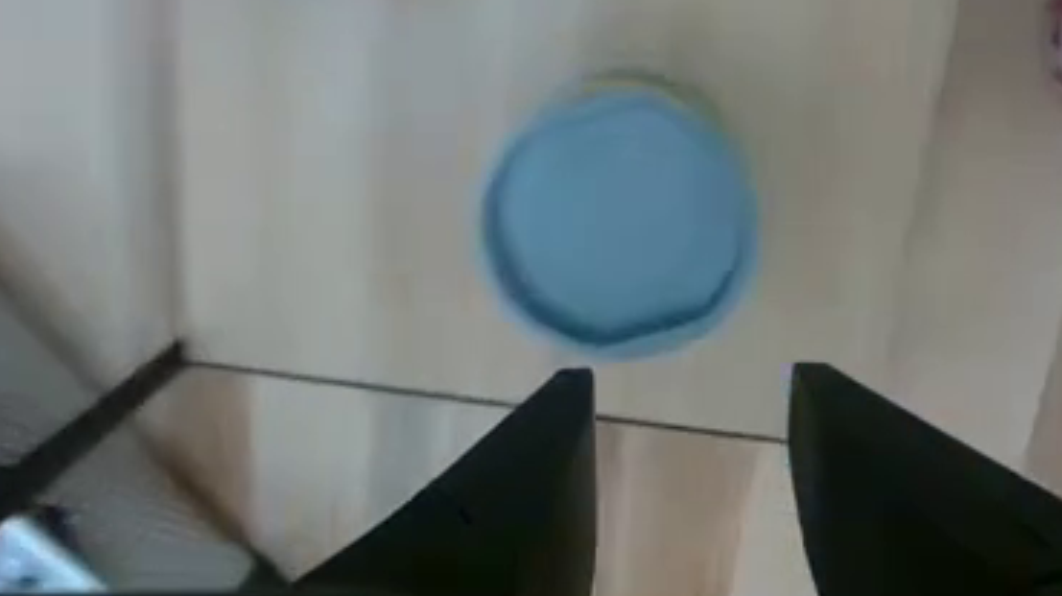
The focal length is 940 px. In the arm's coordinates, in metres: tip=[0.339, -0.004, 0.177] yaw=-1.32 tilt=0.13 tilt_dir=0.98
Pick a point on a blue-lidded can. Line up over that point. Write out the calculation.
Blue-lidded can: at (620, 223)
Where the gripper would land: (691, 204)
Offset right in the picture ≈ -0.017 m
Offset up in the picture ≈ -0.004 m
Picture right, in the arm's axes = (cos(yaw), sin(yaw)) = (cos(-1.32), sin(-1.32)) = (0.248, -0.969)
Picture up, in the arm's axes = (-sin(yaw), cos(yaw)) = (0.969, 0.248)
Move = offset right × picture right + offset up × picture up = -0.017 × (0.248, -0.969) + (-0.004) × (0.969, 0.248) = (-0.008, 0.015) m
Target = tip + move = (0.339, -0.004) + (-0.008, 0.015) = (0.331, 0.011) m
Length of the move = √((-0.008)² + 0.015²) = 0.017 m
Lined up to begin with (within 0.02 m)? 0.017 < 0.02, so yes
